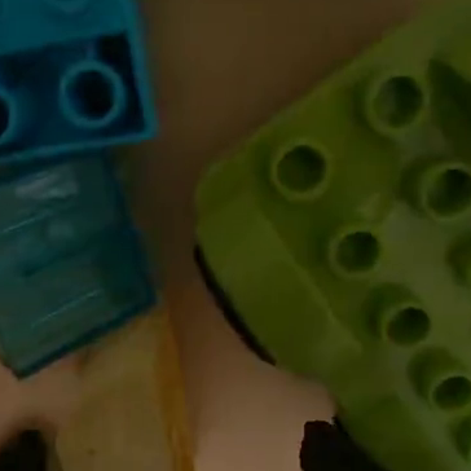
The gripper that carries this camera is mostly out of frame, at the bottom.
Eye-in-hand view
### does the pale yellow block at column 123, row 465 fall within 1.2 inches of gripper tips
Yep.

